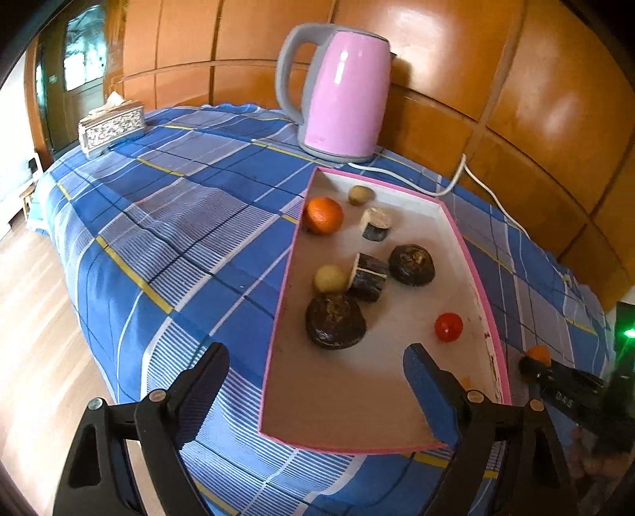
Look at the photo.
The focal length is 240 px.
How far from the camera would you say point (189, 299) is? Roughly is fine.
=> 0.18m
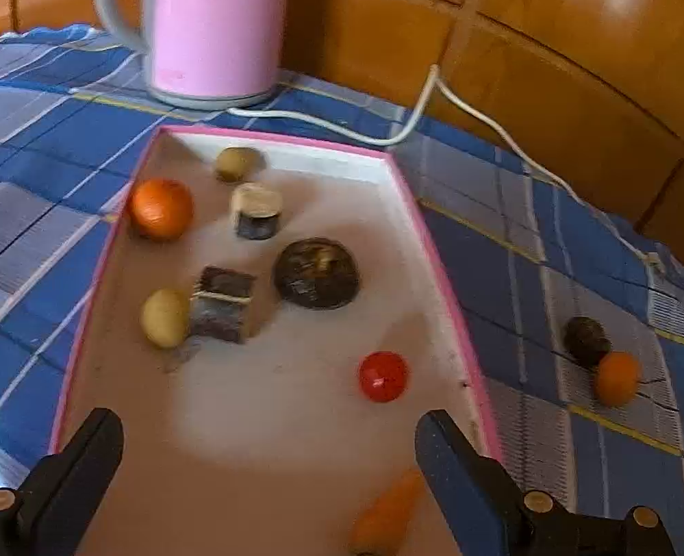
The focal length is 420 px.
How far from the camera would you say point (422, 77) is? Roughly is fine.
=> 0.50m
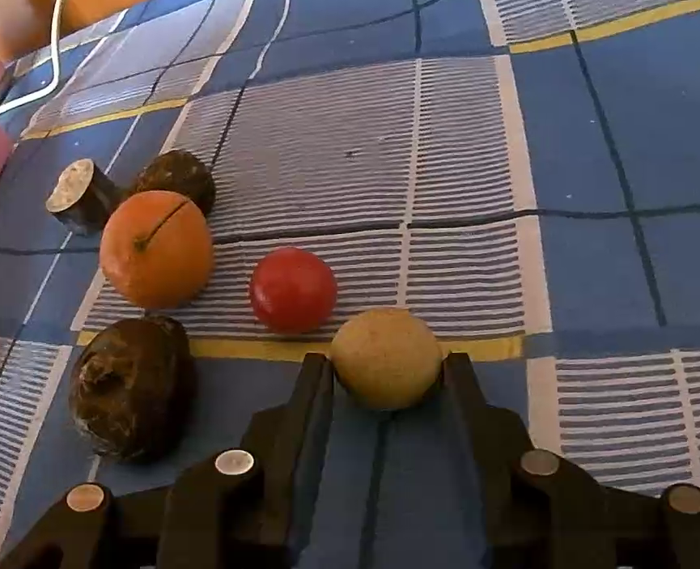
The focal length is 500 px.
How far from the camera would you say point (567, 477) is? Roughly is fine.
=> 0.07m
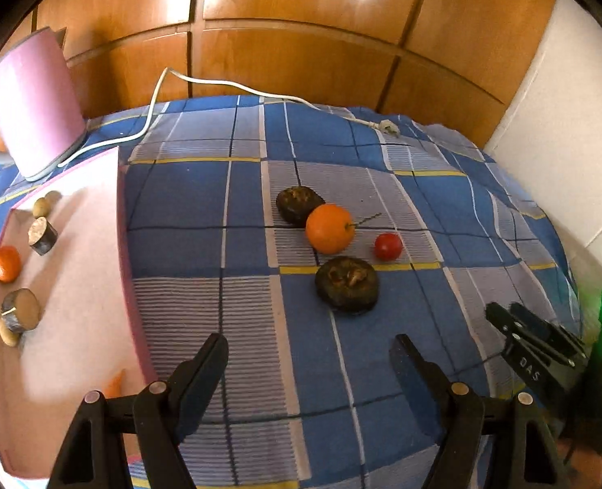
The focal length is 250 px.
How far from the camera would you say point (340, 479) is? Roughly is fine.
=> 0.10m
